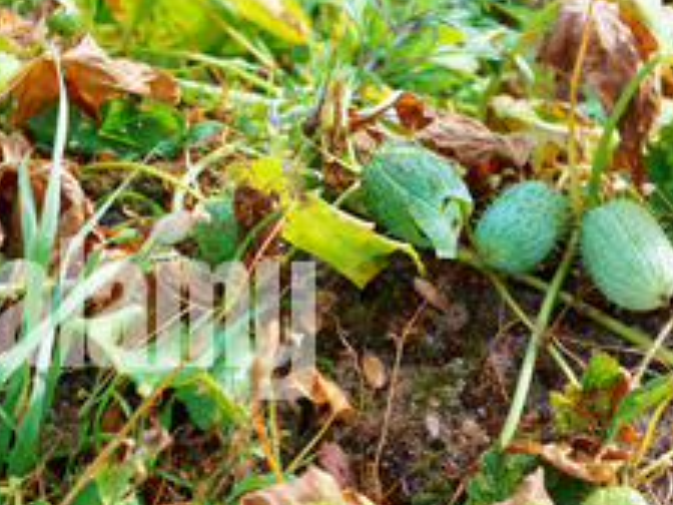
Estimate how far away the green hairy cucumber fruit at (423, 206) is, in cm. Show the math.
Edges: (361, 169), (469, 218)
True span ≈ 4.0 cm
Span in the image = √((469 - 361)² + (218 - 169)²) = 119 px
Focal length ≈ 1970 px
Depth = focal length · true span / span in the image = 1970 · 4.0 / 119 = 66.2 cm
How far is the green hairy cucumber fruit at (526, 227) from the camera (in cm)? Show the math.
Edges: (473, 227), (568, 227)
True span ≈ 3.2 cm
Span in the image = 568 - 473 = 95 px
Depth = focal length · true span / span in the image = 1970 · 3.2 / 95 = 66.4 cm
